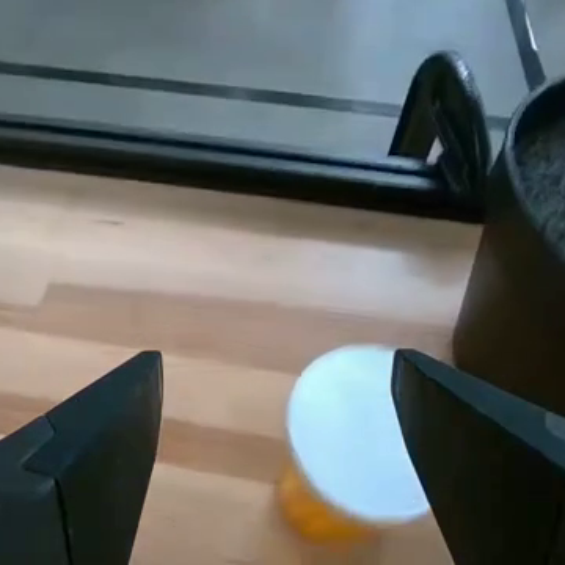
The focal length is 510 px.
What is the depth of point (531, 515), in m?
0.064
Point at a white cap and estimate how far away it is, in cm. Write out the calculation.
Position in the image: (346, 440)
Endpoints: (332, 352), (369, 523)
Apparent size = sqrt((369 - 332)^2 + (523 - 352)^2) = 175 px
Actual size ≈ 4.3 cm
Distance = focal length * actual size / apparent size = 510 * 4.3 / 175 = 12.5 cm
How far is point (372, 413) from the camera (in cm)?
13.0
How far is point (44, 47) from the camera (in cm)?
175.1
